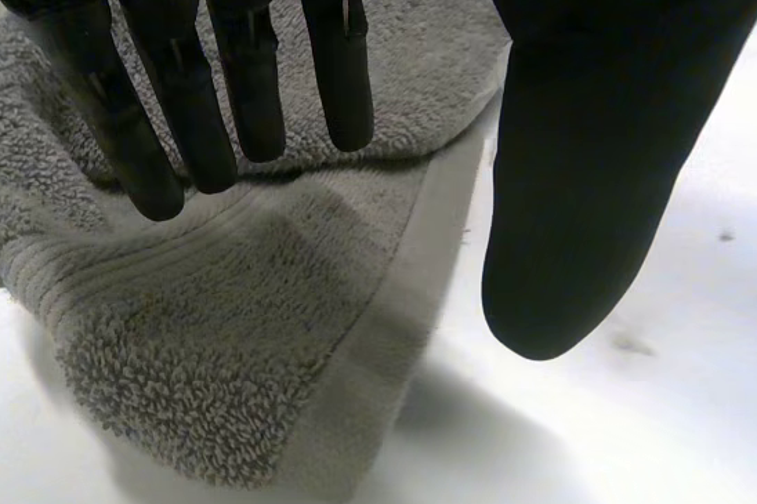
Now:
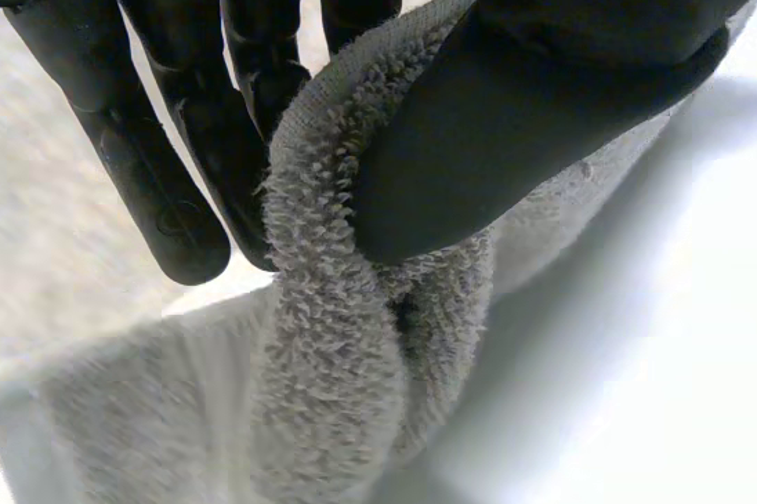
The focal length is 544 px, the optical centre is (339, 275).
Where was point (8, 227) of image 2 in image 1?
out of view
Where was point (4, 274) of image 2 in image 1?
out of view
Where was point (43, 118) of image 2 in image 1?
out of view
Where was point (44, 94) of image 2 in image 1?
out of view
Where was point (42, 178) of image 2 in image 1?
out of view
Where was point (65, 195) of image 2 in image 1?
out of view
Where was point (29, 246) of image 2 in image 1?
out of view
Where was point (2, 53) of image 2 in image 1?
out of view
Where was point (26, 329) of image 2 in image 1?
out of view
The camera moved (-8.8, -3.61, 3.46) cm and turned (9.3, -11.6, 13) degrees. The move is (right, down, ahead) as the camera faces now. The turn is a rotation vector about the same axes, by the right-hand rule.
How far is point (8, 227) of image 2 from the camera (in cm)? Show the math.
Match in image 1: out of view, so can't triangulate
Depth ≈ 55.2 cm
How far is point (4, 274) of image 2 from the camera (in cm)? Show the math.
Match in image 1: out of view, so can't triangulate
Depth ≈ 55.5 cm
